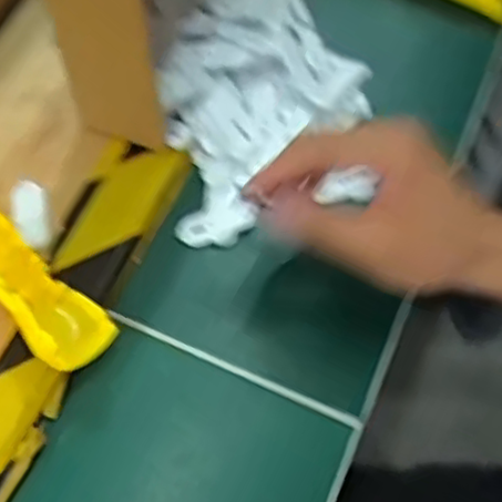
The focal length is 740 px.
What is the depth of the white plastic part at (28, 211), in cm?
46.4
